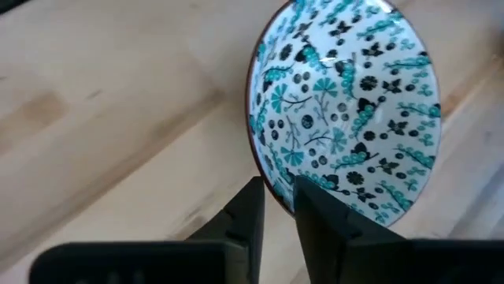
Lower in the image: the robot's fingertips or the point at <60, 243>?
The point at <60, 243>
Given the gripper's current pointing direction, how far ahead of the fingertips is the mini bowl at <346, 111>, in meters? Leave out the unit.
0.046
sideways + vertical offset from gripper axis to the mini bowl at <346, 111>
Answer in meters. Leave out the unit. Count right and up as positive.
0.040, 0.021
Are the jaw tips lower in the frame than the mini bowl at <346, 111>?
Yes
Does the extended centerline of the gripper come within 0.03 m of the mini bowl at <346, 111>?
No
